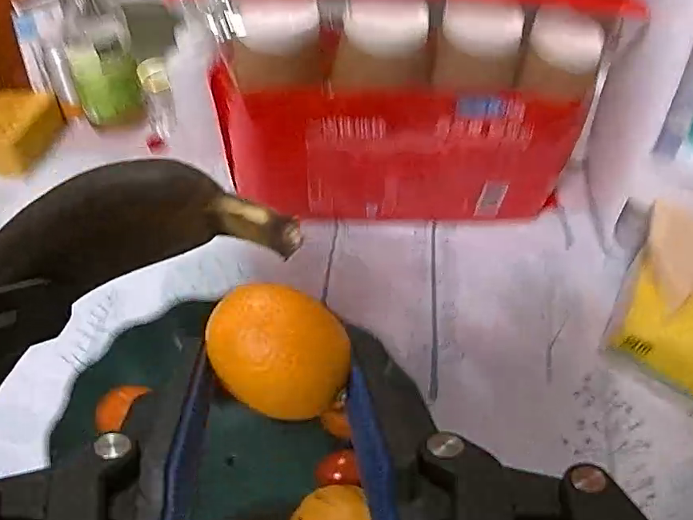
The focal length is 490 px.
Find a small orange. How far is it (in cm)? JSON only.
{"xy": [276, 347], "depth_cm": 11.3}
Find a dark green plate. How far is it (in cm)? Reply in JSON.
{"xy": [258, 463], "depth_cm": 27.9}
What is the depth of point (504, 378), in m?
0.309
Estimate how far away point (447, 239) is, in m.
0.400
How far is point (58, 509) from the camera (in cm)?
6.1
